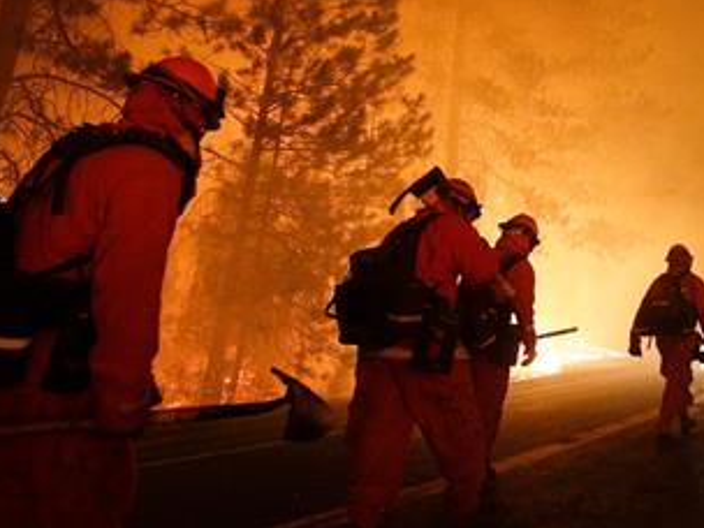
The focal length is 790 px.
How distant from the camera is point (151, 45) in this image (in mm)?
15820

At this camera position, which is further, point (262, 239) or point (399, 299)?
point (262, 239)

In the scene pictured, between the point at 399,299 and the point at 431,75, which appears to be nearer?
the point at 399,299

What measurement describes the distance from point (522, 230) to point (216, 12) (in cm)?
1257

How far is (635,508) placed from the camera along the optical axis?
15.9ft

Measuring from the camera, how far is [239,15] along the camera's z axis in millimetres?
18001

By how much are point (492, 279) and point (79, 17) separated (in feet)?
36.1

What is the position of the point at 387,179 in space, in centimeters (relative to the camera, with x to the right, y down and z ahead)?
(98, -220, 2069)

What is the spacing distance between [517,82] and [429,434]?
29.3 meters

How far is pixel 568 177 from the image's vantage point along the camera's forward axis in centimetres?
3342

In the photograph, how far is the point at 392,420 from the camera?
4459 mm

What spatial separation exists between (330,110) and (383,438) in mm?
14791

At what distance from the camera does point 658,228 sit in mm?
60142

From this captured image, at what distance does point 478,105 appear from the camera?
30473mm

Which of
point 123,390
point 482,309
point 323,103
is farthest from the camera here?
point 323,103

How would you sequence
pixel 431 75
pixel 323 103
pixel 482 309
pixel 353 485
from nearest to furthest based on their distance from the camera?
pixel 353 485
pixel 482 309
pixel 323 103
pixel 431 75

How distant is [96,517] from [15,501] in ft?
0.71

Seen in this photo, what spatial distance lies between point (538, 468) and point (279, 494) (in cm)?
213

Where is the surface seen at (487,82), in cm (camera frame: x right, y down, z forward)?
(516, -691, 2963)

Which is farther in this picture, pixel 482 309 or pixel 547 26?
pixel 547 26

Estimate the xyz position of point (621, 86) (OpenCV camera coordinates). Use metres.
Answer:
(13.10, -8.67, 36.96)

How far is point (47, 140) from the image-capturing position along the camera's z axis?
41.8 feet

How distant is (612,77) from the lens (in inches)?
1429
